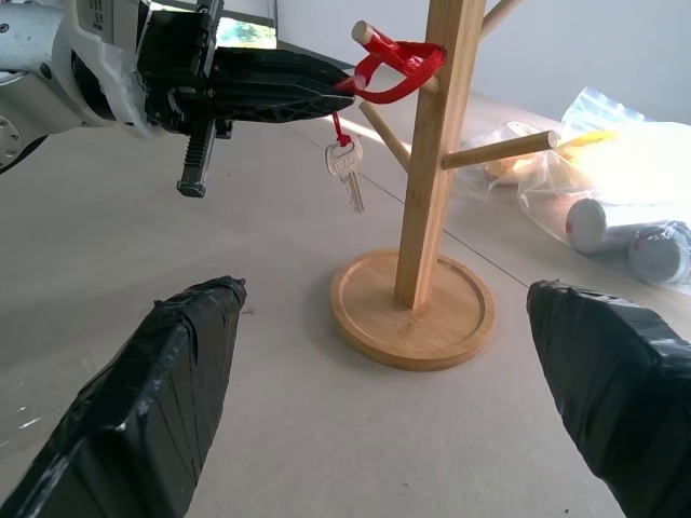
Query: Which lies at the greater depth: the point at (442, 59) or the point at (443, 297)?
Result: point at (443, 297)
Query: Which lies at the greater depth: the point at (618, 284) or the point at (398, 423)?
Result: point at (618, 284)
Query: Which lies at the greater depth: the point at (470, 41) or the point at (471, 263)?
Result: point at (471, 263)
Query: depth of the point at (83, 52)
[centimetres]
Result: 19.3
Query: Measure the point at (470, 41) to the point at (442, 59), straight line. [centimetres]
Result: 2.0
